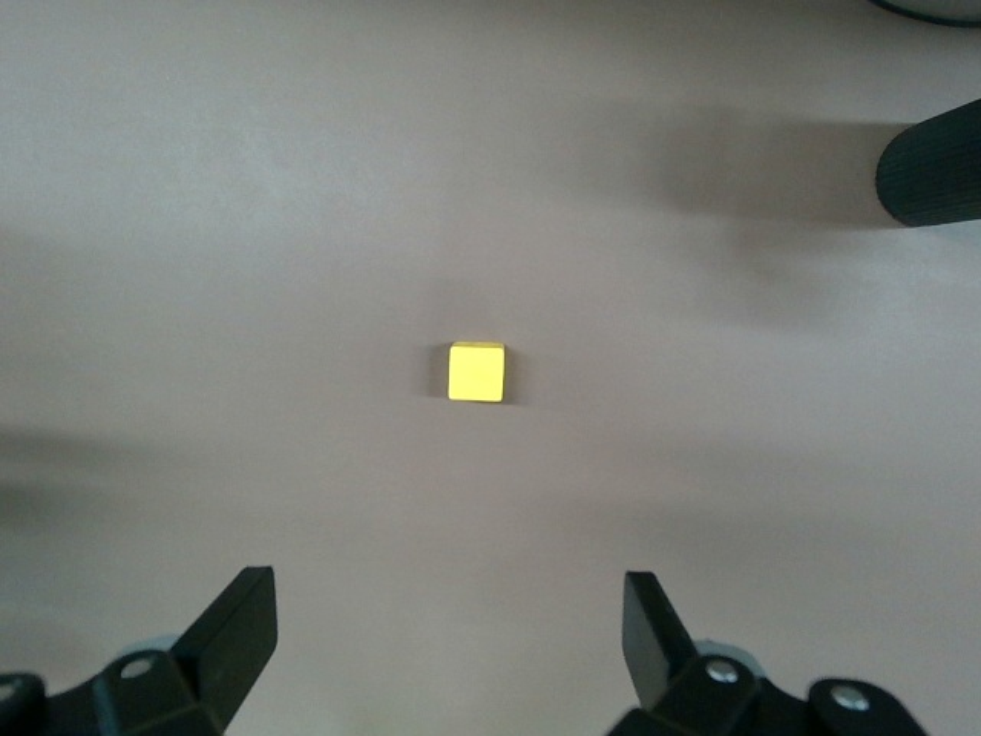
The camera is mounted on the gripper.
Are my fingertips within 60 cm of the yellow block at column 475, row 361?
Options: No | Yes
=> Yes
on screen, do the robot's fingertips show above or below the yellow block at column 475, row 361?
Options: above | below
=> below
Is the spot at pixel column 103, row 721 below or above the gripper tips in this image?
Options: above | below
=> below
